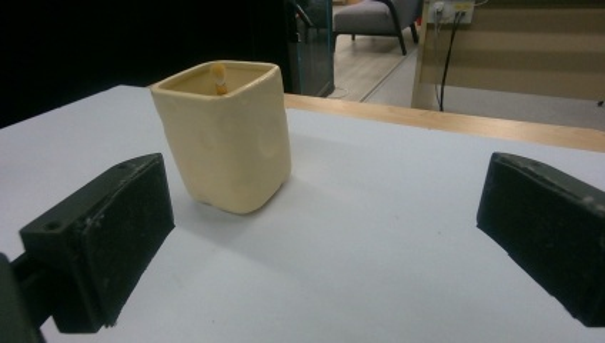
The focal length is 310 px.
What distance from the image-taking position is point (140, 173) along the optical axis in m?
0.077

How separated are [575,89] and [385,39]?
295.9 centimetres

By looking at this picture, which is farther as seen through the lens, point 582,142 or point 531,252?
point 582,142

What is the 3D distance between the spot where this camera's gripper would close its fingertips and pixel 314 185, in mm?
194

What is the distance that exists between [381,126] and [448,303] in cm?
25.2

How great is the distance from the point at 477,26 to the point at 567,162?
1.255 m

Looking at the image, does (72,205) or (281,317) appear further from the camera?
(281,317)

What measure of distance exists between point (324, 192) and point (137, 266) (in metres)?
0.229

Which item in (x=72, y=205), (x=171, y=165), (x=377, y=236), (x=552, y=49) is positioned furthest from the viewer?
(x=552, y=49)

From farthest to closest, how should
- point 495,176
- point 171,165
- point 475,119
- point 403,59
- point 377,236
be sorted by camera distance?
point 403,59, point 475,119, point 171,165, point 377,236, point 495,176

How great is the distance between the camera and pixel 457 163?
31.7 centimetres

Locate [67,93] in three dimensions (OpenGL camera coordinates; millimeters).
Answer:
(-835, 277, -1098)

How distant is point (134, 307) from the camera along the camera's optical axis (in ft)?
0.681

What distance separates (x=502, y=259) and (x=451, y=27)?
1406mm

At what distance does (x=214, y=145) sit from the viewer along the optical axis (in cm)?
22.9

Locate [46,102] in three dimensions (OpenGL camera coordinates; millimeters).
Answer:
(-868, 235, -1046)

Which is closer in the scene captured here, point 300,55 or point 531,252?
point 531,252

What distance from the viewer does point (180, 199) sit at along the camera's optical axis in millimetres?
304

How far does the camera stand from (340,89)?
2.543 meters

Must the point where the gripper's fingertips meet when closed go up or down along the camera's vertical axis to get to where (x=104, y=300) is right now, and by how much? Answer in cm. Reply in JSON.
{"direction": "down", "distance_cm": 2.0}

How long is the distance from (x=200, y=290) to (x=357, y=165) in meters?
0.194

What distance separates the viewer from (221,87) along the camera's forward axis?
29.8 centimetres

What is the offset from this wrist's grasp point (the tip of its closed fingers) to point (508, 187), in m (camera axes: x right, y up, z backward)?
(0.045, 0.002, 0.032)

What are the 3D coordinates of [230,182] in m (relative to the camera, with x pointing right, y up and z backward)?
(-0.057, -0.009, -0.248)

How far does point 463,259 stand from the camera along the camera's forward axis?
0.216 m

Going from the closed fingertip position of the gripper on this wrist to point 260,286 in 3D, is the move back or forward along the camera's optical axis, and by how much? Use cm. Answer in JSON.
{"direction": "forward", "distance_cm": 10.1}

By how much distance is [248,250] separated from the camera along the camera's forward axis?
0.792 ft
